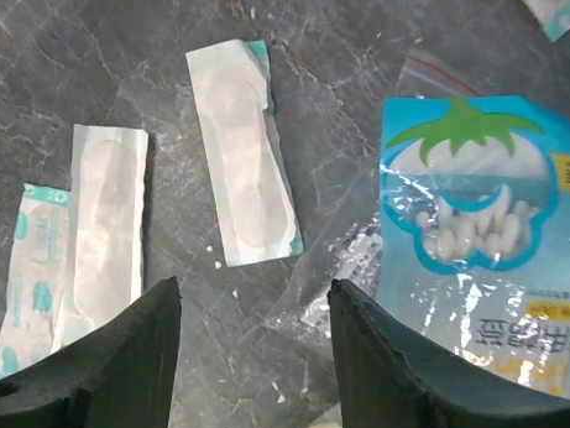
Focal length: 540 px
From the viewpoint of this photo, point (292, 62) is nine inches away.
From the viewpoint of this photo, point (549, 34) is eight inches away.
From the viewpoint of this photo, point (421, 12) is nine inches away.
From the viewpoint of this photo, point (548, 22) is eight inches away.
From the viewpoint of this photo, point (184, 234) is nine inches away.
